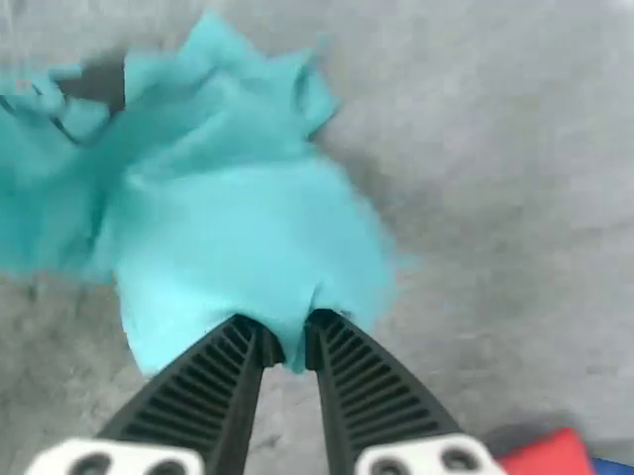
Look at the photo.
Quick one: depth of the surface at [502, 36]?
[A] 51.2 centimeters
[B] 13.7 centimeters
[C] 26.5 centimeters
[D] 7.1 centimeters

C

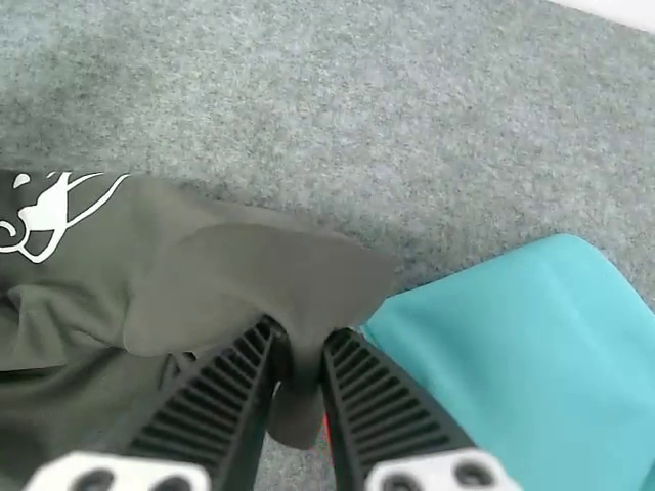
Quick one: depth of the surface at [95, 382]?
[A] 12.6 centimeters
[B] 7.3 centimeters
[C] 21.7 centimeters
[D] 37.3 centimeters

C

